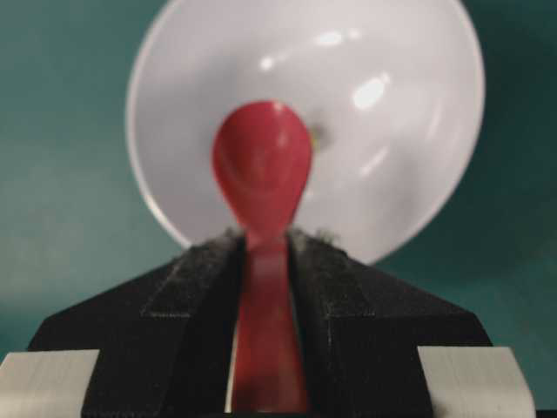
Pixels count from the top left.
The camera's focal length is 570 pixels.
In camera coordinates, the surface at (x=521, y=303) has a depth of 26 centimeters.
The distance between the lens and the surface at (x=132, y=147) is 25 centimeters.
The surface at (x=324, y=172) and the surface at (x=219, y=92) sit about 7 centimeters from each other.
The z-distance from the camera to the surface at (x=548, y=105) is 26 centimeters.
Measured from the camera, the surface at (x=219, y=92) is 28 centimeters away.
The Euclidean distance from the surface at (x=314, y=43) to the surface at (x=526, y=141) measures 11 centimeters.
